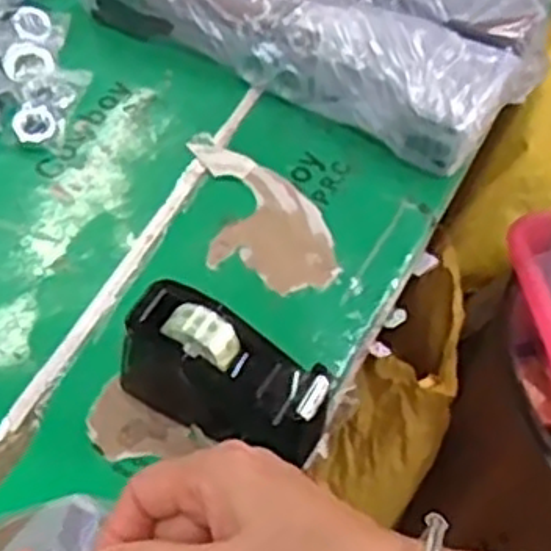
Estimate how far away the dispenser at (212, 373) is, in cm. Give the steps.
Endpoints: (124, 324), (325, 425)
Real size ≈ 12.3 cm
Size in pixels = √((325 − 124)² + (425 − 324)²) = 225 px
Focal length ≈ 910 px
Depth = focal length × real size / size in pixels = 910 × 12.3 / 225 = 49.7 cm
